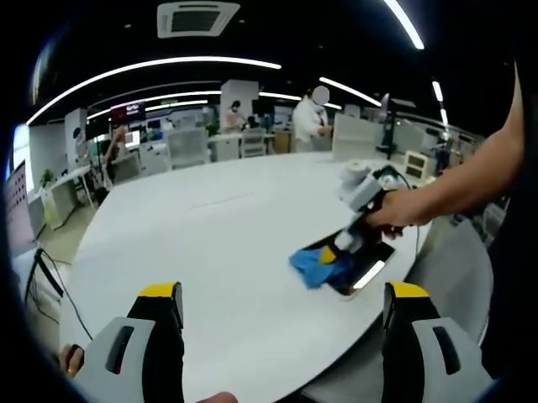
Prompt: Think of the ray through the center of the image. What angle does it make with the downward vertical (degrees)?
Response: 64

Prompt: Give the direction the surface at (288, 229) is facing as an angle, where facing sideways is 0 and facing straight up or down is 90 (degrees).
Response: 90

